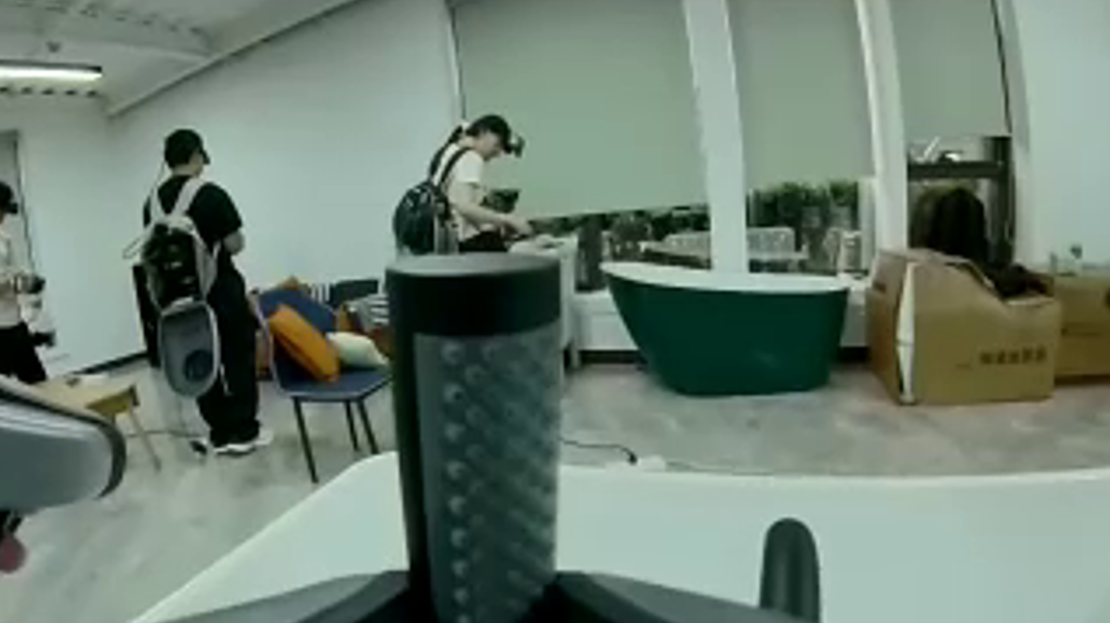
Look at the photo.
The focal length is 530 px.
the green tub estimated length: 3.3 feet.
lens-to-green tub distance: 7.6 feet.
